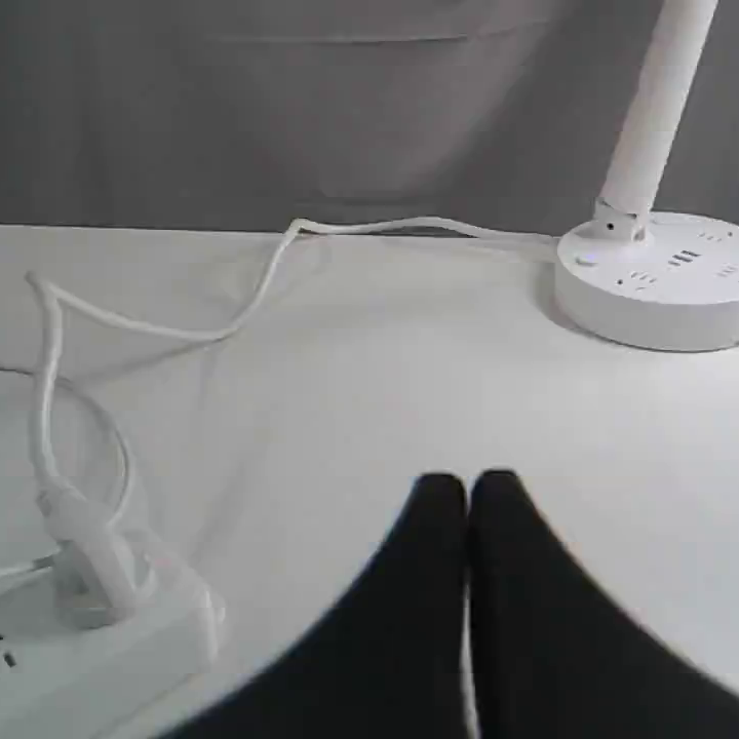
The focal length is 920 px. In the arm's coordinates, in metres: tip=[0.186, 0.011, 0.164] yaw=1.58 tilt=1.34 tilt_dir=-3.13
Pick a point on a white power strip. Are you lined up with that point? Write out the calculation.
White power strip: at (14, 657)
Where the gripper would land if lowered vertically: below the picture
Error right in the picture ≈ -0.149 m
Error up in the picture ≈ 0.113 m
Picture right, in the arm's axes = (cos(yaw), sin(yaw)) = (cos(1.58), sin(1.58)) = (-0.009, 1.000)
Picture up, in the arm's axes = (-sin(yaw), cos(yaw)) = (-1.000, -0.009)
Move = error right × picture right + error up × picture up = -0.149 × (-0.009, 1.000) + 0.113 × (-1.000, -0.009) = (-0.112, -0.150) m
Goal = tip + move = (0.186, 0.011) + (-0.112, -0.150) = (0.074, -0.139) m
Length of the move = √((-0.112)² + (-0.150)²) = 0.187 m
Lined up (within 0.02 m)? 0.187 ≥ 0.02, so no
